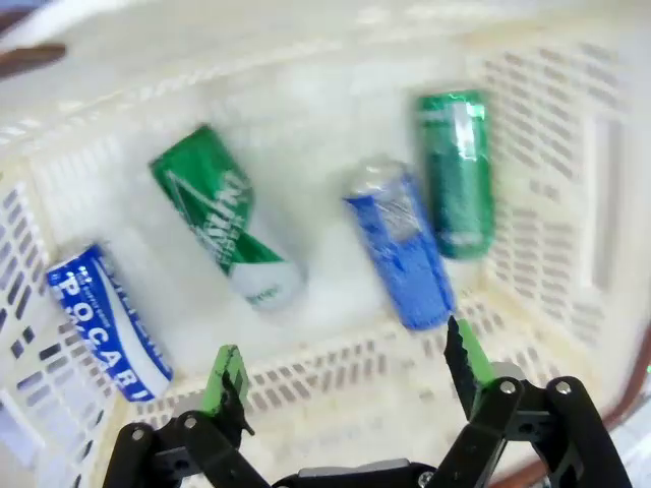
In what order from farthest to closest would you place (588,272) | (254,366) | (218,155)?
(254,366), (218,155), (588,272)

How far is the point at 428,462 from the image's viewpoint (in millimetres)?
192

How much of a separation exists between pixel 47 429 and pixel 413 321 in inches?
11.60

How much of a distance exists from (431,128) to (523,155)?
0.070 m

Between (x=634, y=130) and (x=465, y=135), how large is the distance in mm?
131

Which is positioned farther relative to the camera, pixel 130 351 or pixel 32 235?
pixel 130 351

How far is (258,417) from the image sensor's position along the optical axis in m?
0.259

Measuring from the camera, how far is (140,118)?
0.236 m

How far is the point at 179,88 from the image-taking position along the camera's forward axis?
23.3 centimetres

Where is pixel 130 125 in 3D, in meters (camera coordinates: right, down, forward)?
(-0.145, -0.092, 0.236)

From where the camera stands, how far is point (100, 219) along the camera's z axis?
25.5cm

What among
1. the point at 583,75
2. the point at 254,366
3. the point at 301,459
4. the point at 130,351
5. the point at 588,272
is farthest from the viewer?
the point at 254,366

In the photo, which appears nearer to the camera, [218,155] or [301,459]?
[301,459]

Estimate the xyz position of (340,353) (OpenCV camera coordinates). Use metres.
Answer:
(0.011, 0.088, 0.308)

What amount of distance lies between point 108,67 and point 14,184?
0.632 feet

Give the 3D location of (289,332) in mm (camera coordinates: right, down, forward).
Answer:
(-33, 73, 319)

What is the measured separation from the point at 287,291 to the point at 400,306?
0.091m

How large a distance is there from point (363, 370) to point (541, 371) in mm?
138

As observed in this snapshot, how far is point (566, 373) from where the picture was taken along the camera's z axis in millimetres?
212

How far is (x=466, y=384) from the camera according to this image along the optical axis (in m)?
0.113

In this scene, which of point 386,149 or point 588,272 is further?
point 386,149

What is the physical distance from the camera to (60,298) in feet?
0.777

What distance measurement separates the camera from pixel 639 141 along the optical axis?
0.128m
